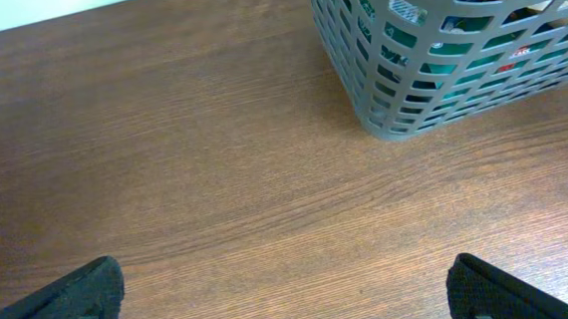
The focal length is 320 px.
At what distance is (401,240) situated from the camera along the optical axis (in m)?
0.336

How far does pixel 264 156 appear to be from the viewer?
0.385 meters

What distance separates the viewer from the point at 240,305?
0.324 metres

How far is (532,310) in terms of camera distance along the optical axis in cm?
6.4

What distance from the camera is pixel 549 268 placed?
31.4 centimetres

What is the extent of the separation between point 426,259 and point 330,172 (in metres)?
0.135

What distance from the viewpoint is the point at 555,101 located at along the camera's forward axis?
15.07 inches

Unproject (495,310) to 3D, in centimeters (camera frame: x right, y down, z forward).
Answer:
(4.9, 3.5, 7.3)

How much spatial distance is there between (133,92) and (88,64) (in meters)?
0.092

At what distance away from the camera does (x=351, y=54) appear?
29.4 centimetres

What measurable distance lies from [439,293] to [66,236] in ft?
1.329

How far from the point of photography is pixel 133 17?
49.2cm

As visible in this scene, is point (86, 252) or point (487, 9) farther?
point (86, 252)

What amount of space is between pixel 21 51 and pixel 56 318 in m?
0.569

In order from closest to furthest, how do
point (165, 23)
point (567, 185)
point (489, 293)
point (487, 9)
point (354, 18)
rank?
1. point (489, 293)
2. point (487, 9)
3. point (354, 18)
4. point (567, 185)
5. point (165, 23)

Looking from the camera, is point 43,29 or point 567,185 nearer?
point 567,185

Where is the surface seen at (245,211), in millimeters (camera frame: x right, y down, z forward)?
(-42, 58, 361)

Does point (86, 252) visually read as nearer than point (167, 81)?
Yes

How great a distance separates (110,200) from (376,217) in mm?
304

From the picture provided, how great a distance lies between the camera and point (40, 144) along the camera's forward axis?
418 mm

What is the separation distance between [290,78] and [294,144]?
0.096 m

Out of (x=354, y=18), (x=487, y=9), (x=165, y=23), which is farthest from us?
(x=165, y=23)

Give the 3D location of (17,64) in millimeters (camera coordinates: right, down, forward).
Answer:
(-386, -138, 474)
